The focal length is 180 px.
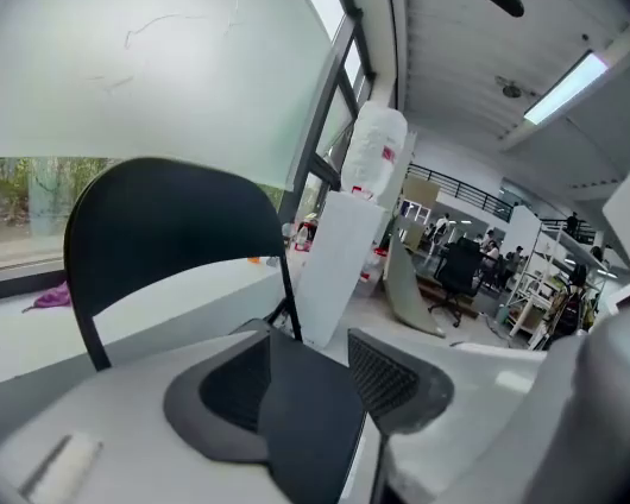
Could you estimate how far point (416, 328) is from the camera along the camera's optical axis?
4.745ft

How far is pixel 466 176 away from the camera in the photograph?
5.287 meters

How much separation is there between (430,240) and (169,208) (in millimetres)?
6537

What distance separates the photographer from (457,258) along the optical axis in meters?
2.036

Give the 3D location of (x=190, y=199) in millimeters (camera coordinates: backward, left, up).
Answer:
(-247, 202, 85)

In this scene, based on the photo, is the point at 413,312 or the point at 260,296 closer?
the point at 260,296

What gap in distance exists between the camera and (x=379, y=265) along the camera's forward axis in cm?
172.6

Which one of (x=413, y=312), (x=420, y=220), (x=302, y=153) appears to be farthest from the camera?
(x=420, y=220)

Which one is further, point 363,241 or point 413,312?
point 413,312

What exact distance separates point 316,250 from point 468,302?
2649 millimetres

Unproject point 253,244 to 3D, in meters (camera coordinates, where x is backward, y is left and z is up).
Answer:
(-0.381, 0.135, 0.016)

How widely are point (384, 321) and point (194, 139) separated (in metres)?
1.736

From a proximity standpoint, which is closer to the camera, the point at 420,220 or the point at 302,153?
the point at 302,153

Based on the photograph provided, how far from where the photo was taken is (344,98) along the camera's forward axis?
133.0 cm

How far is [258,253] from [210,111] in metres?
0.636

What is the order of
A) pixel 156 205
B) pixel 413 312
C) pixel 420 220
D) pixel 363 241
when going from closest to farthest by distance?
pixel 156 205, pixel 363 241, pixel 413 312, pixel 420 220

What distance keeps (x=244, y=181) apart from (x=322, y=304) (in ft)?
2.353

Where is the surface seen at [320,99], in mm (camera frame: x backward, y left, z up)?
(-1011, -49, 1063)

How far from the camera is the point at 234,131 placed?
26.32 inches

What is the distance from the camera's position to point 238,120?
653 mm

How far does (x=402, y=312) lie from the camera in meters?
1.503

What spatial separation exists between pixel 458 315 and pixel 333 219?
2.213 m

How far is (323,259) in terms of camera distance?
857mm
